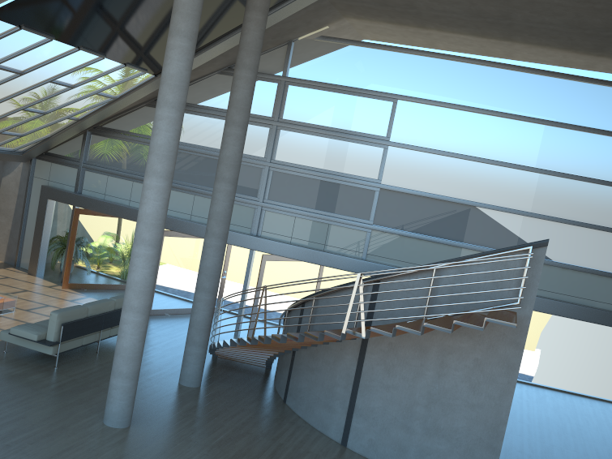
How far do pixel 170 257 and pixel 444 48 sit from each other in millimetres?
7763

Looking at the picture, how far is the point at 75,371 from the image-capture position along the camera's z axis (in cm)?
1162

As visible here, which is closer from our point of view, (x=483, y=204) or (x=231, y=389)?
(x=231, y=389)

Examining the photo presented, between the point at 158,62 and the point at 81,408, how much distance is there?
23.2ft

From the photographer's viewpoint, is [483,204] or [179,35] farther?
[483,204]

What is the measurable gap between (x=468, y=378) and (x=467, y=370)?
0.36ft

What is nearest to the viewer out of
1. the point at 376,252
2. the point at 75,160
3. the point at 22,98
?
the point at 22,98

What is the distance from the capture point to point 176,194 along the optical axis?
16416mm

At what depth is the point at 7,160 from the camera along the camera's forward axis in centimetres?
1757

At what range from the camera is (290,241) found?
614 inches

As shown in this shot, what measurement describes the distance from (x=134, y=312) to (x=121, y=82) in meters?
6.63

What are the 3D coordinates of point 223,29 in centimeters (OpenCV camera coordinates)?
(-155, -373, 1342)

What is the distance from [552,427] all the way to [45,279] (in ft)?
39.8

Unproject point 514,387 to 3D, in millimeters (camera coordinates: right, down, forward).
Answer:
(2743, 2078, 9522)

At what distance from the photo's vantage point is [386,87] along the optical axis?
14989mm

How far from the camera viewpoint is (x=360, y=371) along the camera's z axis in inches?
416

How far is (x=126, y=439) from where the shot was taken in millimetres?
9449

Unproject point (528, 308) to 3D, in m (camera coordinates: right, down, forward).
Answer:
(2.91, 1.03, 9.44)

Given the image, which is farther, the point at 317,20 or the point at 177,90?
the point at 317,20

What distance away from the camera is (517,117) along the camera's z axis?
14.5 meters

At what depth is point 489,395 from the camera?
962 cm

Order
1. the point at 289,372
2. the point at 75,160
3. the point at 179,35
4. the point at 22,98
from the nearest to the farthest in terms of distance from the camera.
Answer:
the point at 179,35 → the point at 289,372 → the point at 22,98 → the point at 75,160

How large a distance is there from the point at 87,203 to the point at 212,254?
21.5ft
